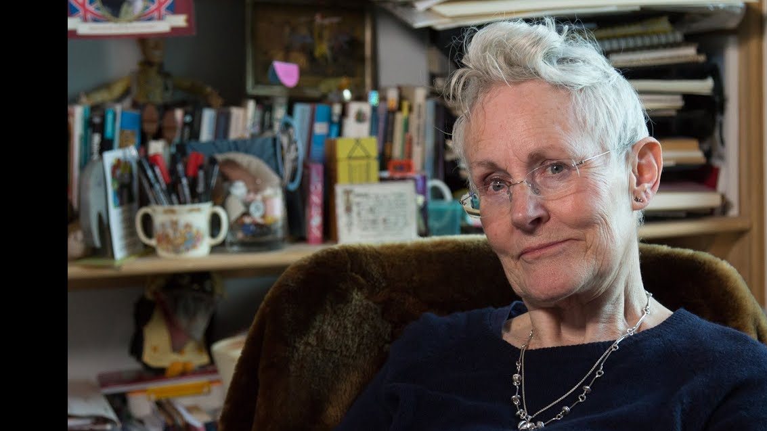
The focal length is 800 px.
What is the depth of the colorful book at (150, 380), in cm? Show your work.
Opposite edges: (97, 384), (217, 371)
Actual span across the line of sight ≈ 28.0 cm
Span in the image = √((217 − 97)² + (384 − 371)²) = 121 px
Distance from the camera = focal length × actual span ÷ span in the image = 800 × 28.0 ÷ 121 = 185.1 cm
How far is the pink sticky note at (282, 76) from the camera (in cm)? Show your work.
Opposite edges: (268, 73), (300, 73)
Actual span across the line of sight ≈ 7.5 cm
Span in the image = 300 − 268 = 32 px
Distance from the camera = focal length × actual span ÷ span in the image = 800 × 7.5 ÷ 32 = 187.5 cm
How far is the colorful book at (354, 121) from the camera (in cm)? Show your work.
Opposite edges: (356, 101), (356, 137)
Actual span across the line of sight ≈ 8.7 cm
Span in the image = 137 − 101 = 36 px
Distance from the camera = focal length × actual span ÷ span in the image = 800 × 8.7 ÷ 36 = 193.3 cm
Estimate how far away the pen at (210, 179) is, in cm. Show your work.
Opposite edges: (211, 156), (207, 201)
Actual span across the line of sight ≈ 9.3 cm
Span in the image = √((211 − 207)² + (201 − 156)²) = 45 px
Distance from the camera = focal length × actual span ÷ span in the image = 800 × 9.3 ÷ 45 = 165.3 cm
